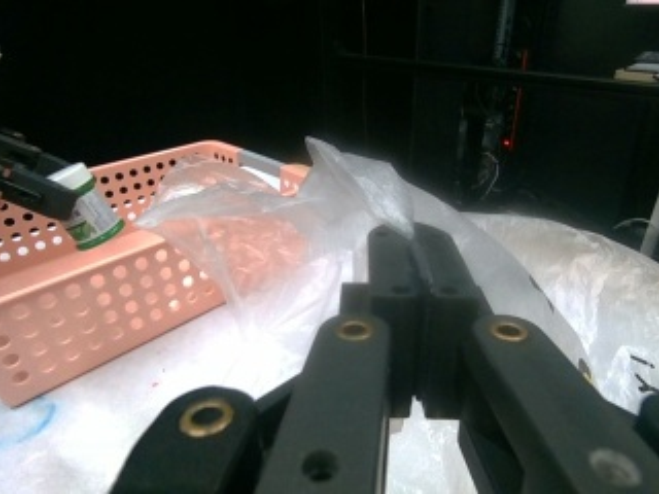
Operator: Does pixel <99, 396> or pixel <509, 157> sit farther from the camera? Format: JSON
Robot: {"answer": "pixel <509, 157>"}
Operator: Depth estimate for pixel <427, 381>, please. Use centimeters. Format: JSON
Robot: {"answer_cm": 8.1}
Operator: Distance from camera to pixel <145, 313> minus distance to pixel <487, 369>: what is it in centimeters? Format: JSON
Robot: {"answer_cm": 28.4}
